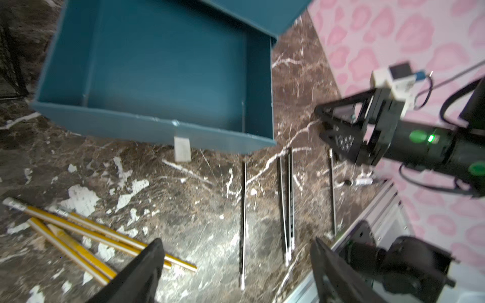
fingertip aim correction toward the pulled-out dark-teal plastic drawer at (x=157, y=70) = 9 cm to the left; 8 cm up
fingertip approach offset of the pulled-out dark-teal plastic drawer at (x=157, y=70) = 15 cm
